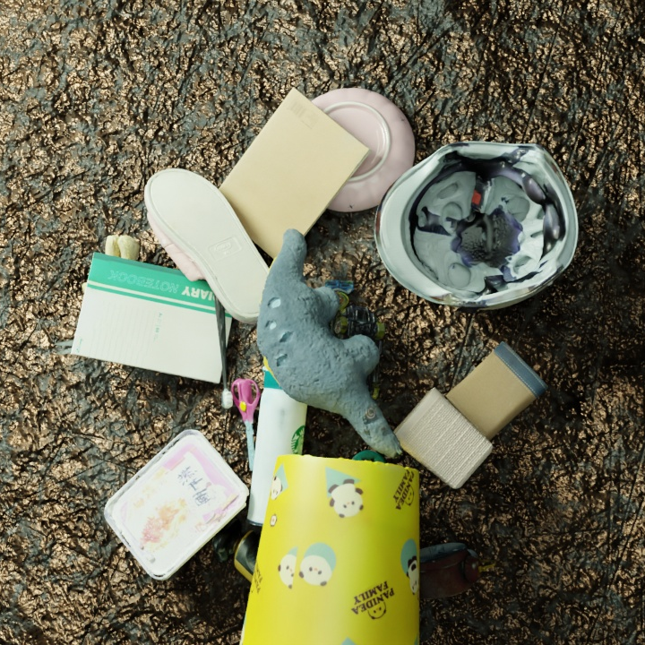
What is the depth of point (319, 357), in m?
1.04
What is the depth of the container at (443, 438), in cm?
110.8
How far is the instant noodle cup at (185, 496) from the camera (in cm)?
112.9
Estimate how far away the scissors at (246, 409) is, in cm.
115.5
